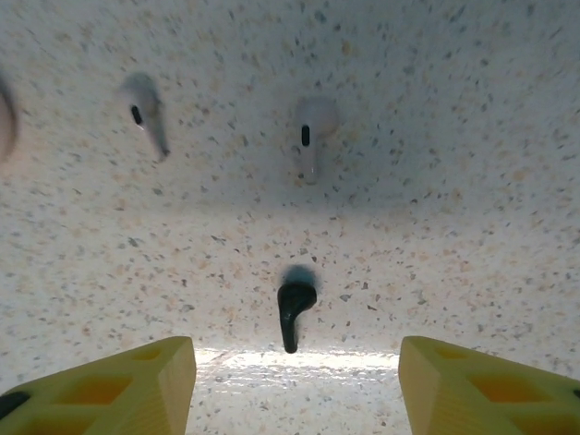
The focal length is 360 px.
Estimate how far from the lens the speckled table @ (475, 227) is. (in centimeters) About 14.3 cm.
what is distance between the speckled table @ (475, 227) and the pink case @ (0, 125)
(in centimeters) About 20.1 cm.
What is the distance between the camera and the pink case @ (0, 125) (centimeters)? About 15.2 cm.
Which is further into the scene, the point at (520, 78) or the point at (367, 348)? The point at (367, 348).
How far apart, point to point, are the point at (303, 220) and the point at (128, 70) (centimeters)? About 9.7 cm.
